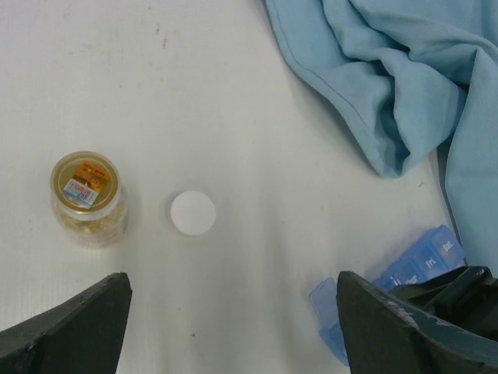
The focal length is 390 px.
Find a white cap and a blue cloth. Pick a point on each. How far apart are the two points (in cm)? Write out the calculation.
White cap: pixel (192, 213), depth ~ 33.9 cm
Blue cloth: pixel (412, 79), depth ~ 37.3 cm
Offset across the image ~ 24.4 cm
Depth offset = 37.3 - 33.9 = 3.4 cm
Straight-line distance = sqrt(offset across the image**2 + depth offset**2) = sqrt(24.4**2 + 3.4**2) = 24.6 cm
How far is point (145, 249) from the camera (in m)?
0.32
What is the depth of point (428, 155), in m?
0.42
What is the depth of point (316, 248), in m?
0.36
